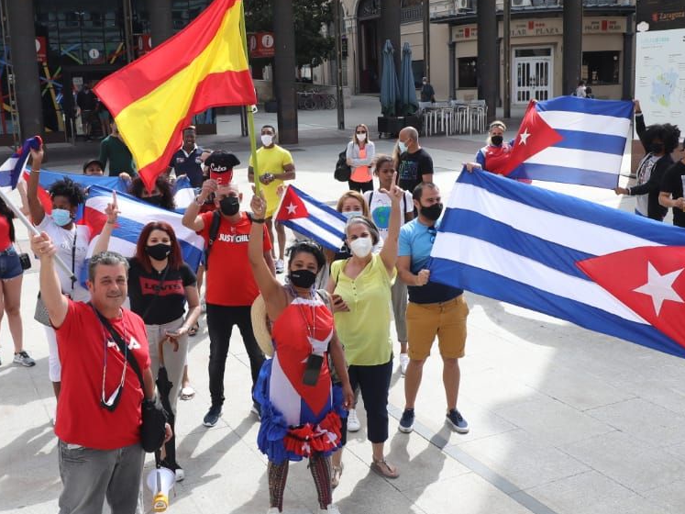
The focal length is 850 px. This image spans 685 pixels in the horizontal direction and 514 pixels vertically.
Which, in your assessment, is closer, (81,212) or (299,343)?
(299,343)

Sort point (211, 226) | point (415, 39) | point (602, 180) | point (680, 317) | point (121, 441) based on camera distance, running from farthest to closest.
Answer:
1. point (415, 39)
2. point (602, 180)
3. point (211, 226)
4. point (680, 317)
5. point (121, 441)

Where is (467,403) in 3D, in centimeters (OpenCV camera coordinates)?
(104, 122, 715)

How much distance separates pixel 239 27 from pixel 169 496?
4.38 m

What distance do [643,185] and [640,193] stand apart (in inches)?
3.7

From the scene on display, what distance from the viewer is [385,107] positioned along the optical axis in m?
27.1

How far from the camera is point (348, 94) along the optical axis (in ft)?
172

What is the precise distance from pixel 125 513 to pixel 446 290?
2.79m

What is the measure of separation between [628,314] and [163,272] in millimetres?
3112

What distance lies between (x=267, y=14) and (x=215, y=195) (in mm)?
35102

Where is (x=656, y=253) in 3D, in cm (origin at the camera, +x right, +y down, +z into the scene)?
(198, -2, 543)

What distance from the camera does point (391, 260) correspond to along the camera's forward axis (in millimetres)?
5745

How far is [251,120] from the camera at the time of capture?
7078mm

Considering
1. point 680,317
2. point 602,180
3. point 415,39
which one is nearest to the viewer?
point 680,317

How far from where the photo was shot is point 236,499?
18.4 ft

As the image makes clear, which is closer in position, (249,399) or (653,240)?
(653,240)

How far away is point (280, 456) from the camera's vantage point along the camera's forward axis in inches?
198

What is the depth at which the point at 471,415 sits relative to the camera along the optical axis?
6.90 m

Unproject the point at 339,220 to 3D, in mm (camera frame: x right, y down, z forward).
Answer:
(-32, -349, 8052)

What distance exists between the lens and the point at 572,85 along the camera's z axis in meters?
33.0

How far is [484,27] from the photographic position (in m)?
31.1

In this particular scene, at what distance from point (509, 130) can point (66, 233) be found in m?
23.9
